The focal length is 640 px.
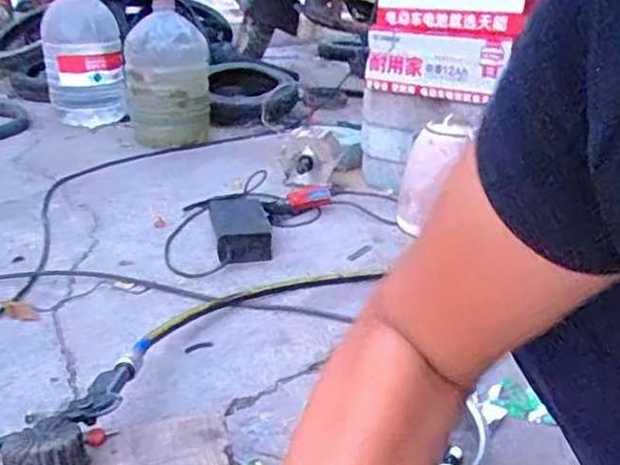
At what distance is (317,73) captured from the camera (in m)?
2.872

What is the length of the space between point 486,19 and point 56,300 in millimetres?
940

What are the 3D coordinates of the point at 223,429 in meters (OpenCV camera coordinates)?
(-0.086, 0.195, 0.621)

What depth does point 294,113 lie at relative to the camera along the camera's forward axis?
209.0 cm

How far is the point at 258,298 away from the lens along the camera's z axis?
0.999 metres

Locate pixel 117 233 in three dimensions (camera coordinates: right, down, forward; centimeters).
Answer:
(-36.3, 0.2, 118.4)

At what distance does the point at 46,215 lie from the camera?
1245mm

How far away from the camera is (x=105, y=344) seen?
870 millimetres

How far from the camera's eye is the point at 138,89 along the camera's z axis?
1608mm

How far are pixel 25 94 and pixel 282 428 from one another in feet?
5.238

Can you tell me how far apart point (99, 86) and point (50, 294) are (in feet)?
3.091

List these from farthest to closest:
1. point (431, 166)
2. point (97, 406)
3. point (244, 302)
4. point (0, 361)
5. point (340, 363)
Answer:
point (431, 166) → point (244, 302) → point (0, 361) → point (97, 406) → point (340, 363)

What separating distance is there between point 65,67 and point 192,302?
988 millimetres

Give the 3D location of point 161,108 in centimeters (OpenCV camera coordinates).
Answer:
(-38.6, -32.4, 164.5)

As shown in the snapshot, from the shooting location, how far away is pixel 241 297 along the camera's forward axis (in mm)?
987

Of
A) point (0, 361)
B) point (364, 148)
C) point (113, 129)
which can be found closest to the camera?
point (0, 361)

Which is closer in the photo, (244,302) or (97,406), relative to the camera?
(97,406)

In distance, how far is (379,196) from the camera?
1.412 meters

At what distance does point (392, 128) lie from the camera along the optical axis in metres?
1.412

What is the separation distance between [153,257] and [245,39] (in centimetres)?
182.0

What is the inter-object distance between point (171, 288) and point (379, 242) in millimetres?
408

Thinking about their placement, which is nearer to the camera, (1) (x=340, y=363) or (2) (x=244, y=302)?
(1) (x=340, y=363)

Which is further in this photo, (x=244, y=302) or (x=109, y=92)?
(x=109, y=92)
